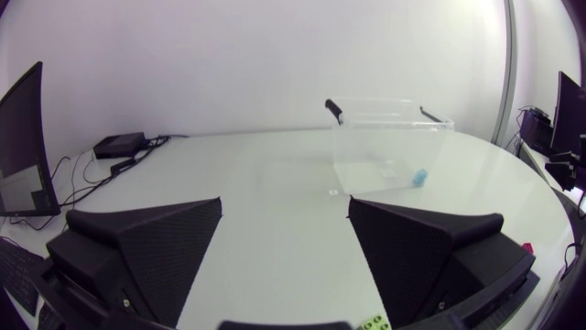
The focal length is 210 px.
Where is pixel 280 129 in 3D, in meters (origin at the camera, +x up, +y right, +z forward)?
(0.076, -0.014, 0.789)

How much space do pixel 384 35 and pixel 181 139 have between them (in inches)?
34.90

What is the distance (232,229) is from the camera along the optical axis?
0.363 metres

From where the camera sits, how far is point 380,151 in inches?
15.00

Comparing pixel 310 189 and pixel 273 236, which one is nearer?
pixel 273 236

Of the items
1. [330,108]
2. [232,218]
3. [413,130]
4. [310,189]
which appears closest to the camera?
[413,130]

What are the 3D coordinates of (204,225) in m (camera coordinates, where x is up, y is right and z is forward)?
(-0.034, -0.036, 0.084)

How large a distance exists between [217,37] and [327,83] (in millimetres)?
426

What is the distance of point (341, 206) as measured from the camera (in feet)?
1.342

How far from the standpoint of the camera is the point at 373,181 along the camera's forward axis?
0.428 m

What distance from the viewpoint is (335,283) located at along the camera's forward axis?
0.837 ft

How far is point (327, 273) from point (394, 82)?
0.748m

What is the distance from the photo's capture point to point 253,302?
0.765 feet

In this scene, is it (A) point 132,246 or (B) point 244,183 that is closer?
(A) point 132,246

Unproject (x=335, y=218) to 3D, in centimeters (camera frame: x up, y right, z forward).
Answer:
(-13.4, 9.9, 38.0)

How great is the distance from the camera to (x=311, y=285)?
257mm

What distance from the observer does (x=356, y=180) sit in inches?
16.69

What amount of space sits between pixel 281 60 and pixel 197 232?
685 mm

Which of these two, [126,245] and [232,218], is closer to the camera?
[126,245]

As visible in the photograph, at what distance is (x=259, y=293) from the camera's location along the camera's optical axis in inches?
9.69

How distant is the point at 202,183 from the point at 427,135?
1.756ft

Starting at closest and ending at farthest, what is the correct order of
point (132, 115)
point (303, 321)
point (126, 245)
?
1. point (126, 245)
2. point (303, 321)
3. point (132, 115)

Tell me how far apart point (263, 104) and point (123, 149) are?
56.9 centimetres
